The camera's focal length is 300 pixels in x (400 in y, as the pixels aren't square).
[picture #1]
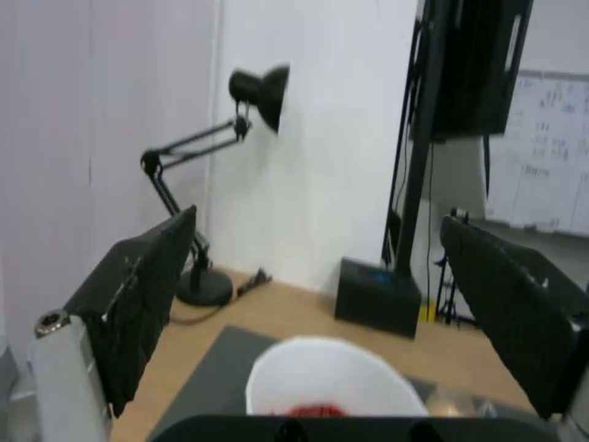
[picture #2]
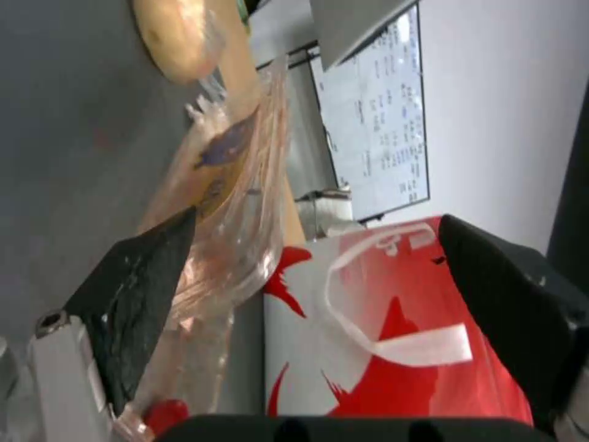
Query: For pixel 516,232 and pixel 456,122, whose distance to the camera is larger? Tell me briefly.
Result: I think pixel 516,232.
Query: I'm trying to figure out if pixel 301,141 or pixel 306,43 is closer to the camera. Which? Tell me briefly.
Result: Pixel 306,43 is closest.
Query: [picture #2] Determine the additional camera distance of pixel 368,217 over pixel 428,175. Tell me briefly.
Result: That's about 50.5 cm.
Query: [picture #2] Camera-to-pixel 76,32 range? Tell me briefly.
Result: It's about 19.4 cm away.
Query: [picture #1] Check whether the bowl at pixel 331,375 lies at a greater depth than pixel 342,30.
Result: no
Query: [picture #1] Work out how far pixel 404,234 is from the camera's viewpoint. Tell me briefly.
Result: Its depth is about 94.6 cm.
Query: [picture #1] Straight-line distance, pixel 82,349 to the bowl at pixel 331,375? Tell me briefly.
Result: Roughly 44.3 cm.
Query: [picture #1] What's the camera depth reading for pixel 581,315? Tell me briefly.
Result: I'd estimate 6.8 cm.
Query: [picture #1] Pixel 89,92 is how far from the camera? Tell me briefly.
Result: About 91.4 cm.
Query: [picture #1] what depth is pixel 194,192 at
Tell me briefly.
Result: Roughly 90.1 cm.
